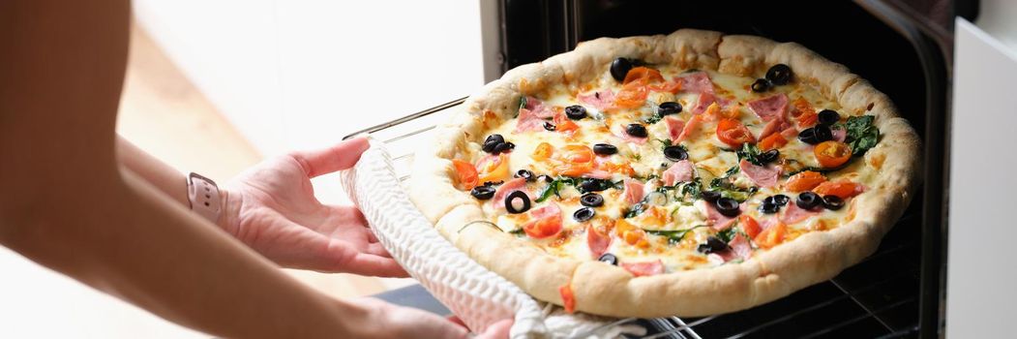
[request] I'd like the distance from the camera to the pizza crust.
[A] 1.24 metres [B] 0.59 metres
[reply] [A]
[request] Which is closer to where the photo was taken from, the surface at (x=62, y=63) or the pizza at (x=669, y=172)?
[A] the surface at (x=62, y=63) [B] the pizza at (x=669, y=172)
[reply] [A]
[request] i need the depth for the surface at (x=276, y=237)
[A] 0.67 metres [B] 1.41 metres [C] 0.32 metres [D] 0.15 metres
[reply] [B]
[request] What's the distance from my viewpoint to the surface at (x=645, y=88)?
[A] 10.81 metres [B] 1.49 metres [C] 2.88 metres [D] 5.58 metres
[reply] [B]
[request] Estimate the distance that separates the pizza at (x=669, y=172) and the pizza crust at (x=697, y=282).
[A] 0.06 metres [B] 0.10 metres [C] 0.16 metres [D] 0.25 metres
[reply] [C]
